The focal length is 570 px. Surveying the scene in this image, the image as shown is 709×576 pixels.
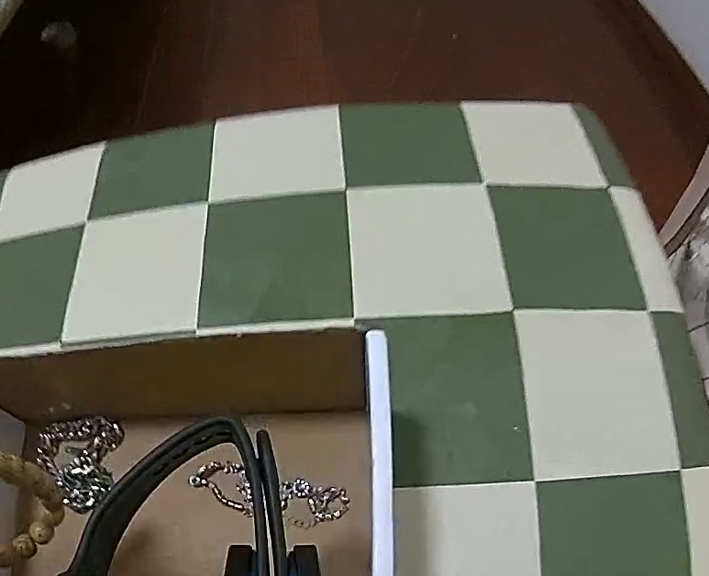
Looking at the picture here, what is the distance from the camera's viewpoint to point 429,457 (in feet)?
0.736

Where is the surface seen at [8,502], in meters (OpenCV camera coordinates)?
(-0.156, 0.091, 0.207)

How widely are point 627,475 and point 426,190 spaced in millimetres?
171

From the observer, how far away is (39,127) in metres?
1.030

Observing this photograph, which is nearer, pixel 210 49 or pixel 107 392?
pixel 107 392

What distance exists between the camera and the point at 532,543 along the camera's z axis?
0.204 metres

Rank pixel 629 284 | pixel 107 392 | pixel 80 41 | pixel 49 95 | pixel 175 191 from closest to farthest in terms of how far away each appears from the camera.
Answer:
1. pixel 107 392
2. pixel 629 284
3. pixel 175 191
4. pixel 49 95
5. pixel 80 41

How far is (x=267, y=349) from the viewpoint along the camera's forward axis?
188 mm

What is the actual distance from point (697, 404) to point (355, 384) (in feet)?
0.549

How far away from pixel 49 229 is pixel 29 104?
1026mm

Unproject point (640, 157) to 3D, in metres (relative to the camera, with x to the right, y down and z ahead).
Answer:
(0.512, -0.257, 0.910)

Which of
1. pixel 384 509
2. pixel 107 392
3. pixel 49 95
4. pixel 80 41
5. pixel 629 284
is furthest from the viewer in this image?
pixel 80 41

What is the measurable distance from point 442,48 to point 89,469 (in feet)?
3.476

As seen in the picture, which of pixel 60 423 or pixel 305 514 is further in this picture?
pixel 60 423

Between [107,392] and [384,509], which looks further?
[107,392]

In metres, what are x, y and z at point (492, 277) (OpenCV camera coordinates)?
(0.066, -0.007, 0.268)

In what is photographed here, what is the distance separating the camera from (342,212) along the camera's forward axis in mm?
292

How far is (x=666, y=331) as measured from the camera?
252 millimetres

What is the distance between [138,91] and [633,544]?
113.1 cm

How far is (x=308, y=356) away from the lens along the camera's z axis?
0.193m

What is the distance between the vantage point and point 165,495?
217 mm

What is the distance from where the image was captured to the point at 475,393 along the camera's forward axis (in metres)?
0.238

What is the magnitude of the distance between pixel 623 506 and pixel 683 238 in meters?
0.482
